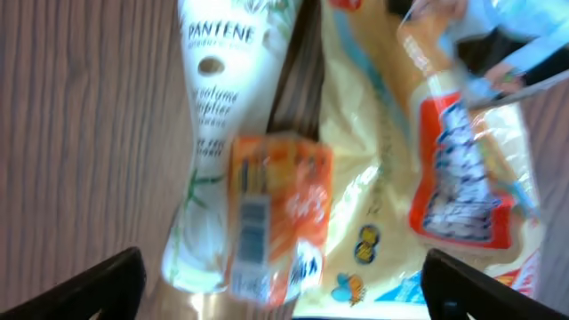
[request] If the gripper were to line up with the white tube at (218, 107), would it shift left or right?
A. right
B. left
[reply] B
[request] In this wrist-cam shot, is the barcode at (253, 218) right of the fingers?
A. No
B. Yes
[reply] A
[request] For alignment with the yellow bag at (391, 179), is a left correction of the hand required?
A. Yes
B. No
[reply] B
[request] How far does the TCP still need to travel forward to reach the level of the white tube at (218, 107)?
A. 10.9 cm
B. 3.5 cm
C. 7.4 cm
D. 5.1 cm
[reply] D
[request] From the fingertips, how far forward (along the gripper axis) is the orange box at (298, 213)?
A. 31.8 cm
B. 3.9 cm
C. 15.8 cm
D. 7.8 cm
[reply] B
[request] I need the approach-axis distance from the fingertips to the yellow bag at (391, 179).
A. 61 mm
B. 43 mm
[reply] A
